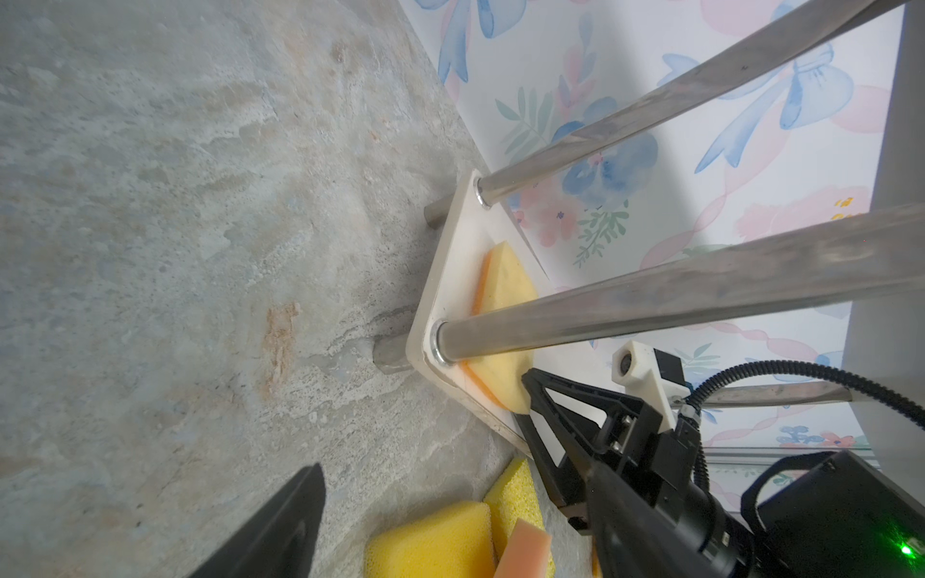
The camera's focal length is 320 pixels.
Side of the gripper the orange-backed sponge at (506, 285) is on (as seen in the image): right
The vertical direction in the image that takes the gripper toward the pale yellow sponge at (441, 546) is down.
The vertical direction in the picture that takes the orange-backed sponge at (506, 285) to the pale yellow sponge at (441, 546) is down.
